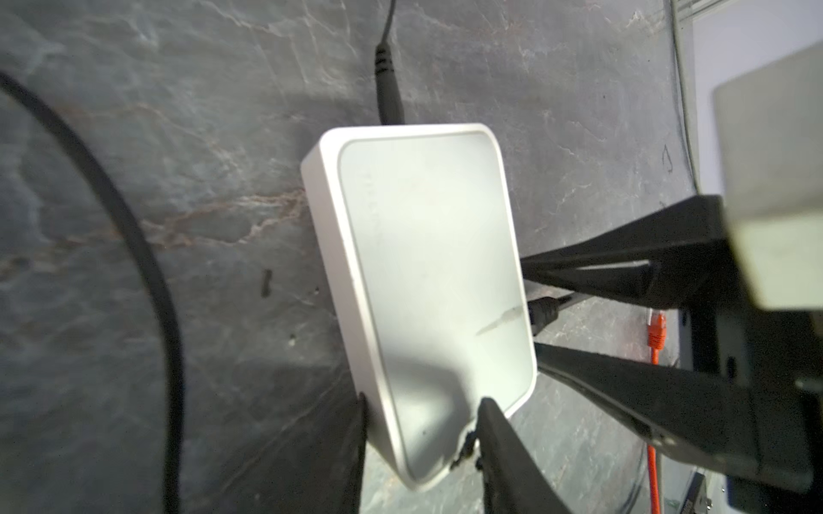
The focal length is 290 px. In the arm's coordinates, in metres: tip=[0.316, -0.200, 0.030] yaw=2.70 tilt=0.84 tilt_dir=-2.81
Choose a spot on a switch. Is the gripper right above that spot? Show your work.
Switch: at (422, 267)
Going straight down, the gripper lands at: (414, 420)
Error right in the picture ≈ -0.002 m
Error up in the picture ≈ 0.046 m
Picture right, in the arm's axes = (cos(yaw), sin(yaw)) = (cos(2.70), sin(2.70)) = (-0.904, 0.427)
Picture up, in the arm's axes = (-sin(yaw), cos(yaw)) = (-0.427, -0.904)
Move = error right × picture right + error up × picture up = -0.002 × (-0.904, 0.427) + 0.046 × (-0.427, -0.904) = (-0.018, -0.042) m
Target = tip + move = (0.316, -0.200) + (-0.018, -0.042) = (0.298, -0.242) m
Length of the move = √((-0.018)² + (-0.042)²) = 0.046 m
Lined up (within 0.02 m)? 0.046 ≥ 0.02, so no
